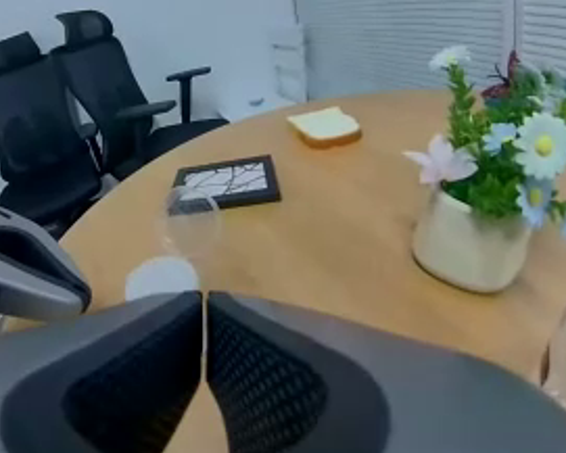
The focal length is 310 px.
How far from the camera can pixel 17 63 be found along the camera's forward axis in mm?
1050

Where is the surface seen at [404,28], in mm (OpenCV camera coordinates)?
(428, -615, 900)

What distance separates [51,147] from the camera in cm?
127.7

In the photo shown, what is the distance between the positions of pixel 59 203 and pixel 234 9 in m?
1.352

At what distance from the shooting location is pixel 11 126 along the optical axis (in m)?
1.139

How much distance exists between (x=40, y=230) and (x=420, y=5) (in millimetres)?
1087

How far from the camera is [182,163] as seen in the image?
0.529 metres

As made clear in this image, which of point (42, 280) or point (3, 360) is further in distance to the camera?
point (42, 280)

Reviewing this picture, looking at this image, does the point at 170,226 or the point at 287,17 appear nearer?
the point at 170,226

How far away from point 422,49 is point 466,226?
2.901ft

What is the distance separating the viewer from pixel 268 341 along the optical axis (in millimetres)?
82

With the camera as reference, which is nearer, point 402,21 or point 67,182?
point 402,21

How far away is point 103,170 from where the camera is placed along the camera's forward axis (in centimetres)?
127.5

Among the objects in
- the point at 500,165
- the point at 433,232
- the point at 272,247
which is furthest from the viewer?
the point at 272,247

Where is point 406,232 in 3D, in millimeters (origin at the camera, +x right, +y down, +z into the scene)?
(134, 10, 353)

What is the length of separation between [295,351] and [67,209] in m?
1.322

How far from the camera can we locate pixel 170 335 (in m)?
0.092

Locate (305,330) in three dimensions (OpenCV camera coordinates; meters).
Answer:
(0.006, 0.028, 0.088)

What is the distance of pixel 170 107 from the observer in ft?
3.399

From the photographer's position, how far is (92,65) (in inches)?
44.20

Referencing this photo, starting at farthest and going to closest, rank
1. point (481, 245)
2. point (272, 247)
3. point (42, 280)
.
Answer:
point (272, 247) → point (481, 245) → point (42, 280)

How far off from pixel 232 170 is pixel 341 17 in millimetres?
1054

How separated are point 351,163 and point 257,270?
0.244 m
